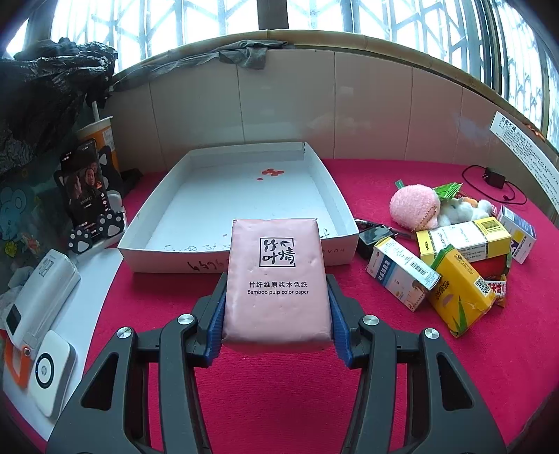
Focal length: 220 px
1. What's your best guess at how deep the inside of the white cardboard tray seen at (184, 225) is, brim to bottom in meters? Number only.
0.04
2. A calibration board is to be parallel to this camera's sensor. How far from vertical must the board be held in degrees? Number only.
38
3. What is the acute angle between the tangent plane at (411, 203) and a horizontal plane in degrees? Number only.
58
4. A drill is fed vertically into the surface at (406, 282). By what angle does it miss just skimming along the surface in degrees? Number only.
1
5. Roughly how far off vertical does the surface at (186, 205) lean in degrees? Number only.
90
